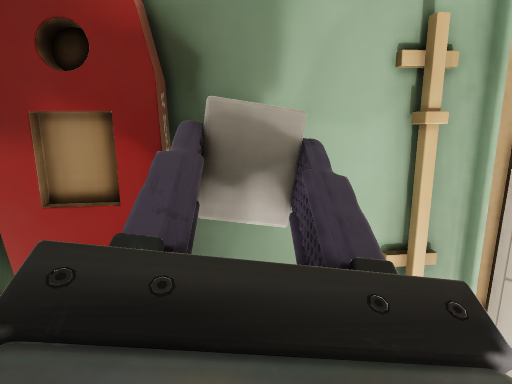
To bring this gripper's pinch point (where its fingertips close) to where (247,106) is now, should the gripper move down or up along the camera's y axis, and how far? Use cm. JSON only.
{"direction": "up", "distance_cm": 1.9}

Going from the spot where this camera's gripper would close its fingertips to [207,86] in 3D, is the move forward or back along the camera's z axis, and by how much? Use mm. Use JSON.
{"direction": "forward", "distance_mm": 52}

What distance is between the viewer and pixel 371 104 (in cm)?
21.8

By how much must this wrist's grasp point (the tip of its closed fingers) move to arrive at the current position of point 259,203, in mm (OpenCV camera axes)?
(5, 22, -7)

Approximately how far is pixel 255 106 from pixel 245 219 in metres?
0.050

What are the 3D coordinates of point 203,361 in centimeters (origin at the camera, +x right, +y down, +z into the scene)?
(-0.8, 2.7, 5.0)

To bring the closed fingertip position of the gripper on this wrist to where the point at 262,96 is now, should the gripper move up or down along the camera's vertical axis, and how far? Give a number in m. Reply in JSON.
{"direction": "up", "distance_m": 0.045}

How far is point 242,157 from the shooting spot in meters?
0.140

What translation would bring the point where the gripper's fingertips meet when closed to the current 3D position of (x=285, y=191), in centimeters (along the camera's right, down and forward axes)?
(1.7, 1.7, -0.7)

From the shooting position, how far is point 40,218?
0.176m

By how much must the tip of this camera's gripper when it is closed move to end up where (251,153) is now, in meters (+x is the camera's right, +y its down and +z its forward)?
(0.002, 0.000, -0.012)

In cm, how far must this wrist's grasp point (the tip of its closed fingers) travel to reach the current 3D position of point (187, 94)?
7.9

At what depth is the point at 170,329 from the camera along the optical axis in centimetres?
5.4

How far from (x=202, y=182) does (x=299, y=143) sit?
1.81 inches

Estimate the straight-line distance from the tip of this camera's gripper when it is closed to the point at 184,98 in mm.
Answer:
79

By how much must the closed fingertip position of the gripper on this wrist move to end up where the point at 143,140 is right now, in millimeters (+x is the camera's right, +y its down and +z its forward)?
(-57, -11, 21)

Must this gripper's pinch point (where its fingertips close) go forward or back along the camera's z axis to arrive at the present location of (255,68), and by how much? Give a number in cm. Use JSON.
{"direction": "forward", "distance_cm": 5.3}

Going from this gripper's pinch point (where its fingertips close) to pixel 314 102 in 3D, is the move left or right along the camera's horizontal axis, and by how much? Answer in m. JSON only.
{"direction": "right", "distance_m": 0.042}

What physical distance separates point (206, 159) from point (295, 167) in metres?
0.040

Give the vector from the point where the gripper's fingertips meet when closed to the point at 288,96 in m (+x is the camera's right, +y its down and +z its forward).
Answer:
(0.025, -0.046, 0.058)
